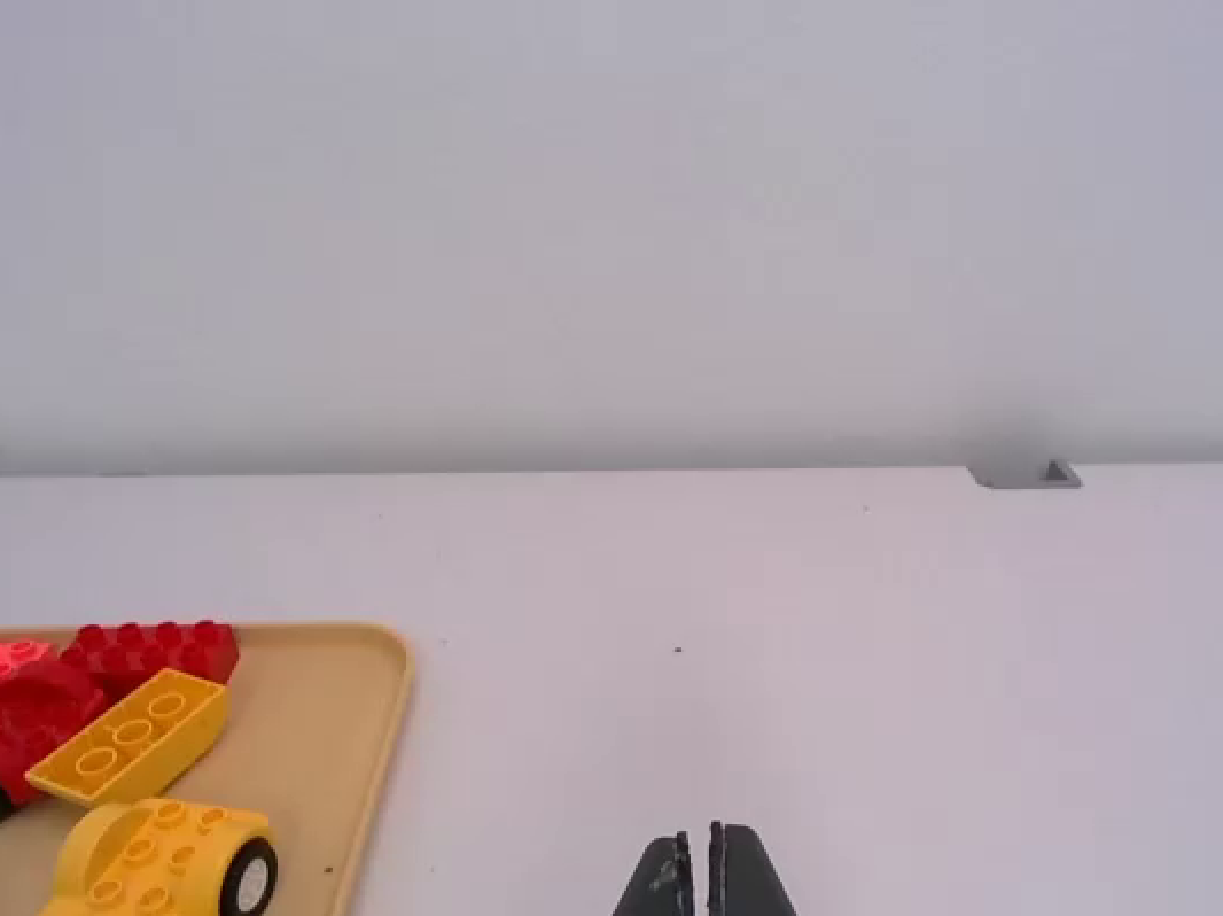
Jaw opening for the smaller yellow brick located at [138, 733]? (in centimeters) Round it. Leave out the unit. 4
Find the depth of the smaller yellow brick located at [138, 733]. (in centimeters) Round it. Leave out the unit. 33
